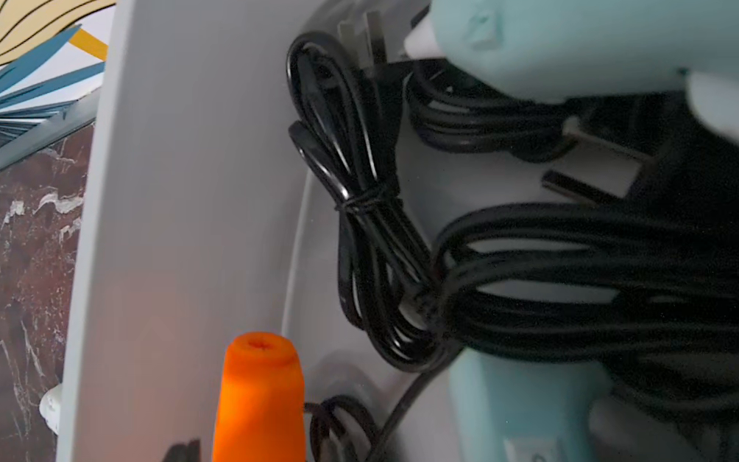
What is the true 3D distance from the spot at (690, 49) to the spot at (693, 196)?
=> Approx. 1.1 inches.
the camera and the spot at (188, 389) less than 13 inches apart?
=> Yes.
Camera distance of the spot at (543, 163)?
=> Approx. 5.6 inches.
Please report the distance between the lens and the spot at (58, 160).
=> Approx. 13.0 inches.
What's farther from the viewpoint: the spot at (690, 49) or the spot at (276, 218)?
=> The spot at (276, 218).
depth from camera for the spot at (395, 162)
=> Approx. 6.2 inches.
